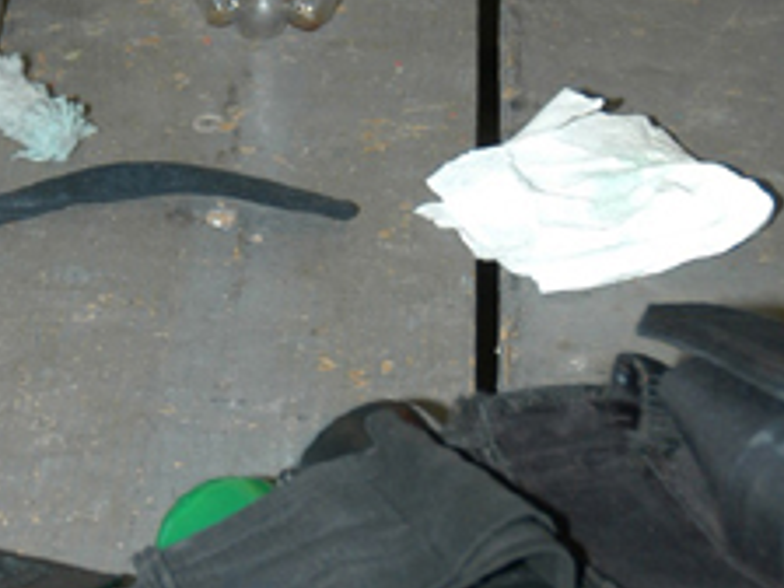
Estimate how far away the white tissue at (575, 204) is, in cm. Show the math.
Opposite edges: (419, 210), (774, 199)
Real size ≈ 15.8 cm
Apparent size = √((774 - 419)² + (210 - 199)²) = 355 px
Focal length ≈ 4150 px
Distance = focal length × real size / apparent size = 4150 × 15.8 / 355 = 184.7 cm
